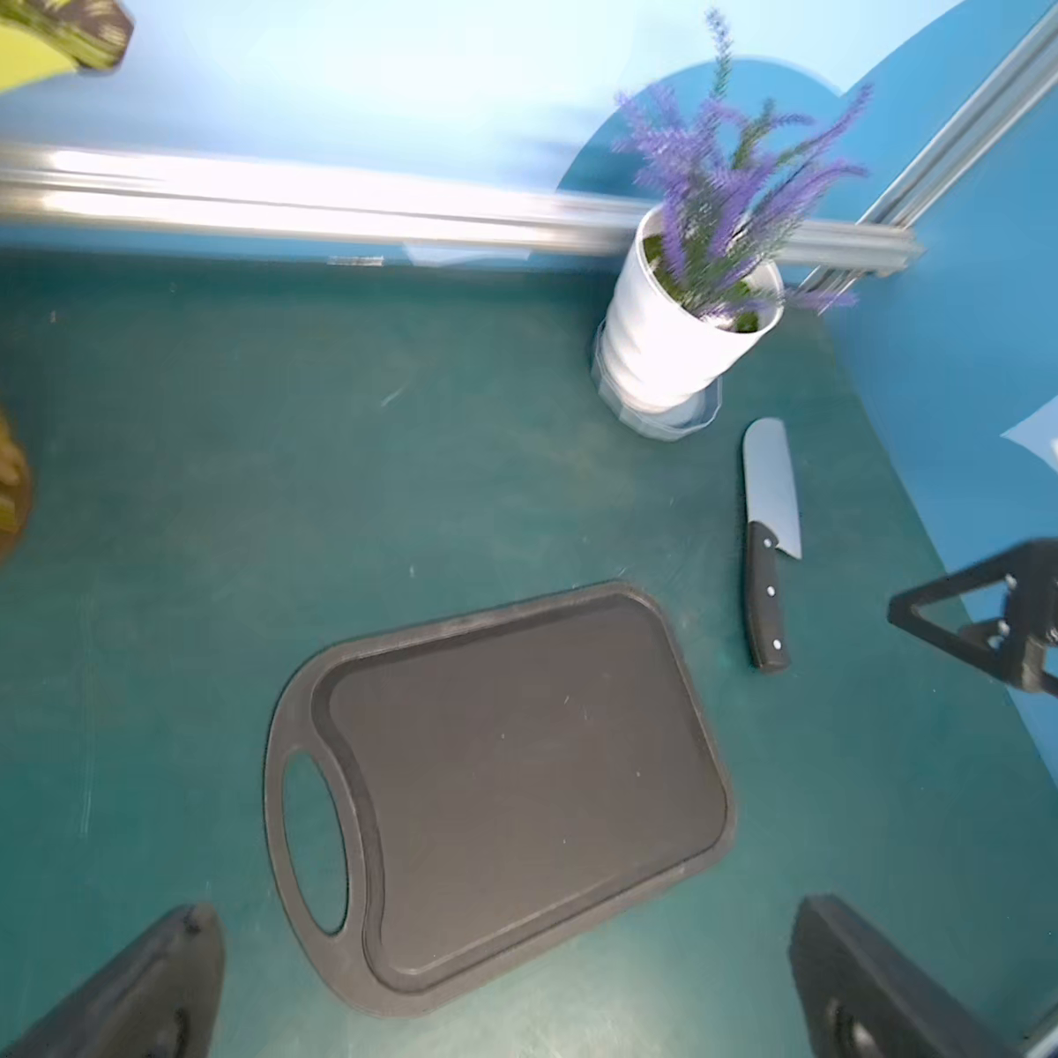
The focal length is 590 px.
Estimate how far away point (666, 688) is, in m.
0.449
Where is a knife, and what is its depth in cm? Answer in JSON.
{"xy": [771, 497], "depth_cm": 54.9}
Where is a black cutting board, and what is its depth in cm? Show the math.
Pixel: (507, 743)
Edge pixels: (274, 870), (699, 705)
Apparent span = sqrt((699 - 274)^2 + (870 - 705)^2) = 456 px
Real span ≈ 30.4 cm
Distance from the camera = focal length * real span / apparent span = 590 * 30.4 / 456 = 39.3 cm
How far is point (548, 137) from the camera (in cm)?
45.7
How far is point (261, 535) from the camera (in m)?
0.382
